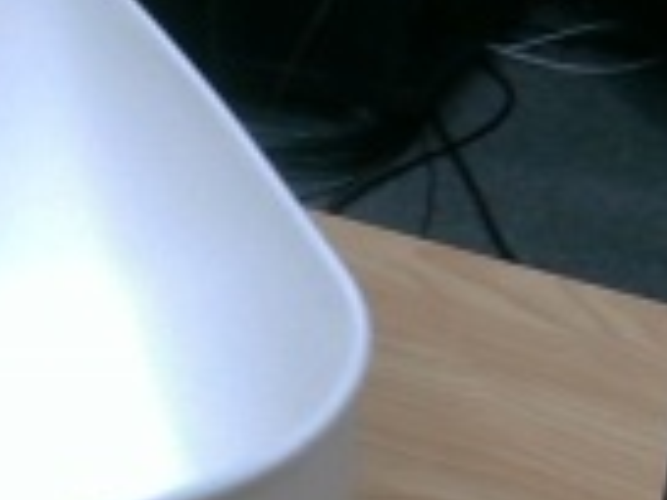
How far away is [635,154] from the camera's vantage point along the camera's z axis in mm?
1715

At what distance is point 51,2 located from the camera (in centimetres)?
33.1

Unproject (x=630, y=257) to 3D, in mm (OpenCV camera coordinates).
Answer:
(383, 13, 1500)

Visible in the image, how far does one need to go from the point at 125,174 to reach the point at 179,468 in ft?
0.30

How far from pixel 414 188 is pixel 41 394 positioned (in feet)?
4.38

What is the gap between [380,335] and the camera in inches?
15.49

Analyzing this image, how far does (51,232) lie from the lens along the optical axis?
0.37m

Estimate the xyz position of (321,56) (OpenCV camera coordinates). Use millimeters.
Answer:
(-24, -273, 1556)

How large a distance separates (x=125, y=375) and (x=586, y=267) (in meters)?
1.20

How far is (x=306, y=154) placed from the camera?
5.639 feet

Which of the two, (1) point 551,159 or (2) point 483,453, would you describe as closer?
(2) point 483,453

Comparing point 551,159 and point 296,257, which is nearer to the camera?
point 296,257

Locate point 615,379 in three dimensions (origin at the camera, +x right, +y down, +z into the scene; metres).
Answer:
(0.092, 0.044, 0.374)

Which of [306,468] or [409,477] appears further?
[409,477]

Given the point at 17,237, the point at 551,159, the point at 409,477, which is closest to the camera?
the point at 409,477

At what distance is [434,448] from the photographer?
13.65 inches

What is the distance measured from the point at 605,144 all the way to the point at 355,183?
0.39m

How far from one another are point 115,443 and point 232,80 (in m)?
1.29

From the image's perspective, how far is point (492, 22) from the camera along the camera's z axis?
196.9cm

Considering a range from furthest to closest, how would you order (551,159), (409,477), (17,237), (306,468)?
(551,159)
(17,237)
(409,477)
(306,468)

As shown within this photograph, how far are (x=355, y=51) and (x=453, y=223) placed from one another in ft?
0.92

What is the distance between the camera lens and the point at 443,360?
15.09 inches

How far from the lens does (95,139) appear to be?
33.5 cm
